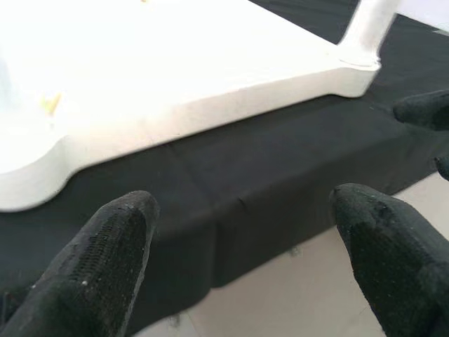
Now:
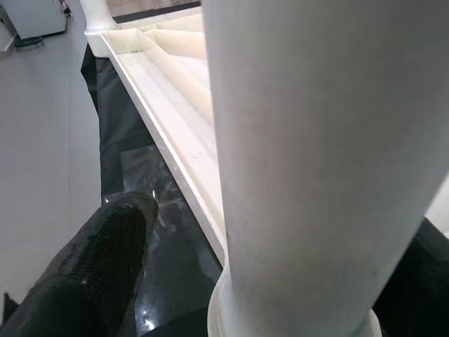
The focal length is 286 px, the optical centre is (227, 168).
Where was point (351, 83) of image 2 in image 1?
out of view
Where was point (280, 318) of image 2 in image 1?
out of view
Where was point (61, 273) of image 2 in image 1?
on the gripper
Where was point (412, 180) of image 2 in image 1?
out of view
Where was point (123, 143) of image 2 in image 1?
out of view
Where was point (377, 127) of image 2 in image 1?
out of view
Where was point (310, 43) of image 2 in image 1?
out of view
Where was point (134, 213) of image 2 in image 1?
on the gripper
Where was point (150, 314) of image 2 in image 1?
out of view
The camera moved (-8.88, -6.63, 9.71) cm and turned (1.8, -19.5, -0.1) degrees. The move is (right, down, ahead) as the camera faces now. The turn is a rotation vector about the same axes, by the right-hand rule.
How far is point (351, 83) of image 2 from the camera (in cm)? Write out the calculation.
In image 1: out of view, so can't triangulate
Depth by eye: about 4.0 cm
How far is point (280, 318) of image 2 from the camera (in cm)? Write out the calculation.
In image 1: out of view, so can't triangulate
Depth by eye: about 6.2 cm
